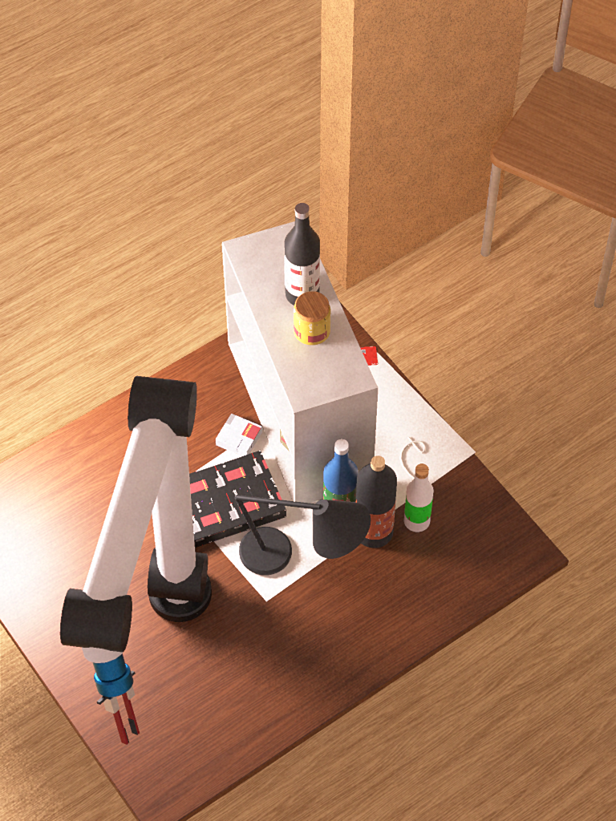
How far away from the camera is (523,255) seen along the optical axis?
582.1 centimetres

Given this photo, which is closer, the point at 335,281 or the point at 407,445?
the point at 407,445

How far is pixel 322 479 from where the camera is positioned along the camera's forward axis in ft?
14.21

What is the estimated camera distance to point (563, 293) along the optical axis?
5746 millimetres

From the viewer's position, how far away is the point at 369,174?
535.0cm

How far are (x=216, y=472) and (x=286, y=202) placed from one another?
1.72m

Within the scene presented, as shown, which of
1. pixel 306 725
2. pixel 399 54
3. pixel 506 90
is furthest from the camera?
pixel 506 90

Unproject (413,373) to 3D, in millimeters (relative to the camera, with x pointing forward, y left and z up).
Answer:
(5593, -308, 109)

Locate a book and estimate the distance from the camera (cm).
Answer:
[221, 502], 436.4 cm

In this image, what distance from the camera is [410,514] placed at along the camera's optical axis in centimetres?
430.8

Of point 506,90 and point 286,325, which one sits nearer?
point 286,325

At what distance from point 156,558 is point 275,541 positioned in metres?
0.31

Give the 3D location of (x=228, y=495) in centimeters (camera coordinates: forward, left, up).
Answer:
(437.3, 18.2, -19.5)

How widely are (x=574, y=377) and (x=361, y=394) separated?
164.1 cm

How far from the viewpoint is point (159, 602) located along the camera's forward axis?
13.879 ft

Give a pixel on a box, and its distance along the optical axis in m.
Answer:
(238, 435), 4.468 m

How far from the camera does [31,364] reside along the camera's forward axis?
220.87 inches

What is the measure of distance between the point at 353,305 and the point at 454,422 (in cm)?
49.9

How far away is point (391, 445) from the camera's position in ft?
14.72
